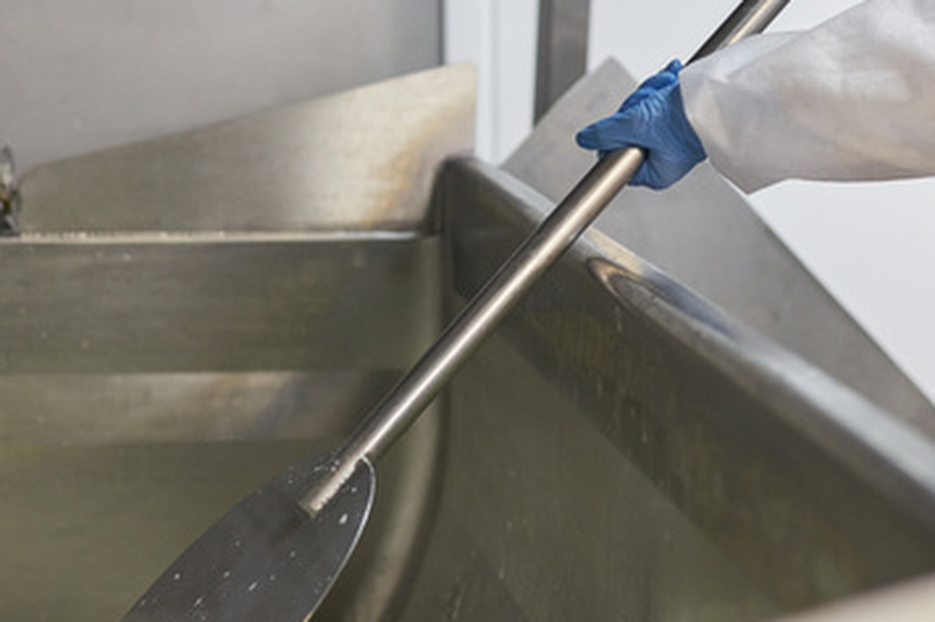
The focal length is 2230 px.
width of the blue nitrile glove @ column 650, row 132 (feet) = 0.3
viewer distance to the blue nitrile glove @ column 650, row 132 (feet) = 6.3
